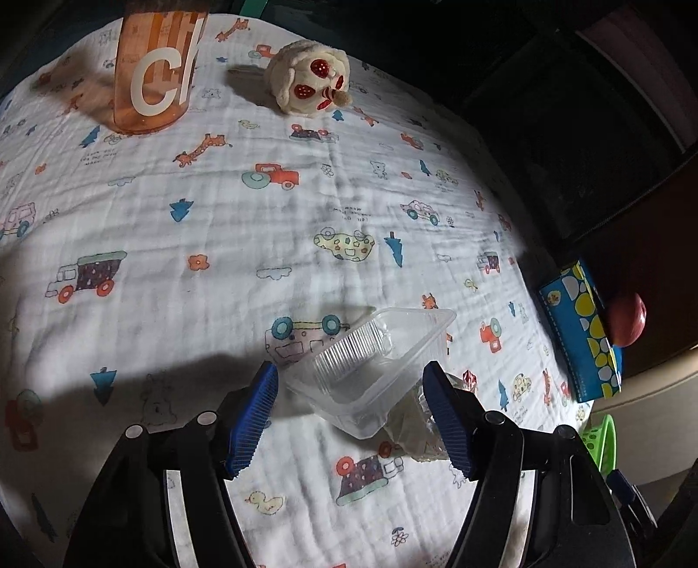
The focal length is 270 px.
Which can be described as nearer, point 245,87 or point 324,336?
point 324,336

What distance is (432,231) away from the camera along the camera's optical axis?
0.25 meters

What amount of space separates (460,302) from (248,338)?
18.3cm

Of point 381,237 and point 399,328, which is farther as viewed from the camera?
point 381,237

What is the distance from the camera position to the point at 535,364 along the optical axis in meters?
0.27

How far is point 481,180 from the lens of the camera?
16.39 inches

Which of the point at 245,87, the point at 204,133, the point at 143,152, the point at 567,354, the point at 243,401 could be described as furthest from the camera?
the point at 567,354

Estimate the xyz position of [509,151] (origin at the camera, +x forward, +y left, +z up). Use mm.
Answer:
(546, -432, 390)

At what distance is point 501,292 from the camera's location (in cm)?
27.9

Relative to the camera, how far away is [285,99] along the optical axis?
0.667ft

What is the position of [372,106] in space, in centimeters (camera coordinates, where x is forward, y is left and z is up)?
(33.2, -3.6, 28.8)

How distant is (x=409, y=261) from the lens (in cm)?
21.8

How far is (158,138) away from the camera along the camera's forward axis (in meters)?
0.15

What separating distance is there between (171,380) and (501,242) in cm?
40.1

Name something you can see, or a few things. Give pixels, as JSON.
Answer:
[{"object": "clear ribbed plastic tray", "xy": [371, 367]}]

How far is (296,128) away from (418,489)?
1.047ft

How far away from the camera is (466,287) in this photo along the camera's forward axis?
0.25 meters

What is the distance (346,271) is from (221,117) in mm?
186
